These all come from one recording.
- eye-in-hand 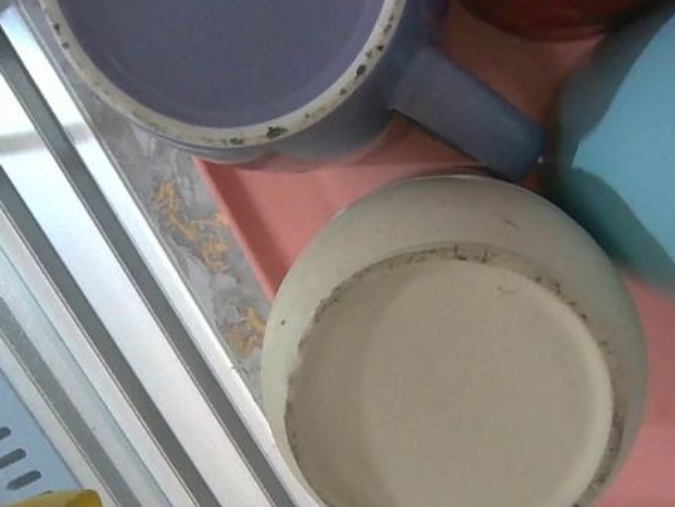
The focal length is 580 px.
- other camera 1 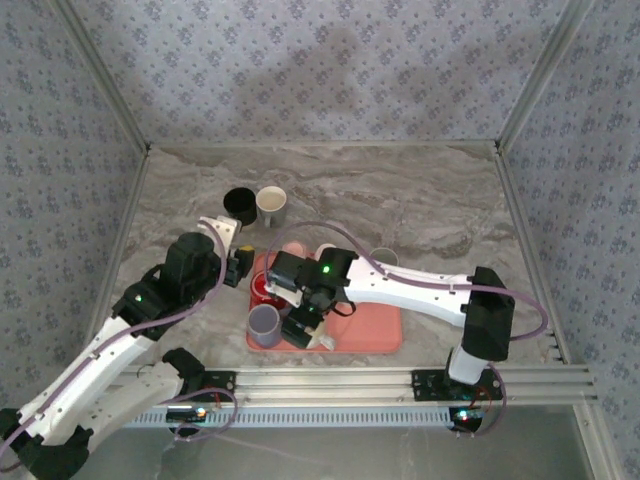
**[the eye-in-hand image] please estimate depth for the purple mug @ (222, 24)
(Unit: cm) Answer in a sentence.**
The camera is 11.6 cm from the purple mug @ (222, 24).

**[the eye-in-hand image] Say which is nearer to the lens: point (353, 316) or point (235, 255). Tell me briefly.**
Going with point (353, 316).

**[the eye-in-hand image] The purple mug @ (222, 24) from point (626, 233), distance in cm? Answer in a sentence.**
My estimate is 9.1 cm.

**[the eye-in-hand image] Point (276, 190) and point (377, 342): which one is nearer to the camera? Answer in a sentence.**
Point (377, 342) is closer to the camera.

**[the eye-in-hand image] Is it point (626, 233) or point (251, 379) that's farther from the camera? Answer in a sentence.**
Point (251, 379), it's more distant.

